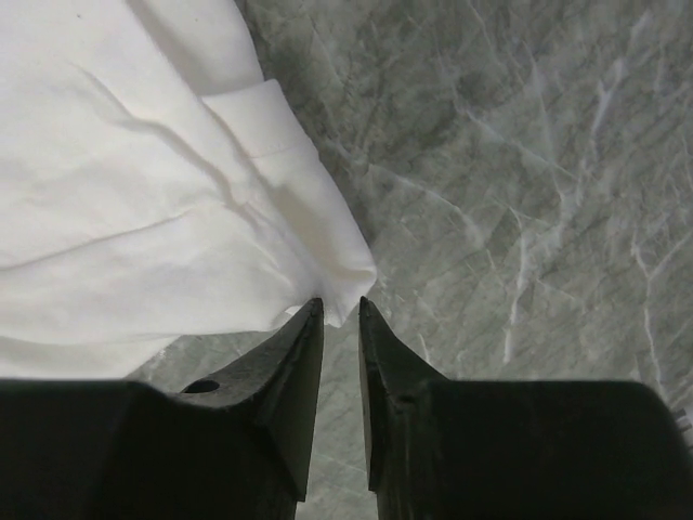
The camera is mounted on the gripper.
Input: Looking at this photo, what's the depth of point (591,65)?
Output: 152 mm
Input: What is the distance between point (172,155) and point (400,172), measured point to point?
Output: 82 mm
Input: Where along the depth axis is point (362,285), counting from the camera?
Output: 166 mm
Input: Work out how far point (172,155) is from the camera's viewpoint.
Output: 138 mm
Input: Give the depth of point (64,219) relative to the camera.
Output: 151 mm
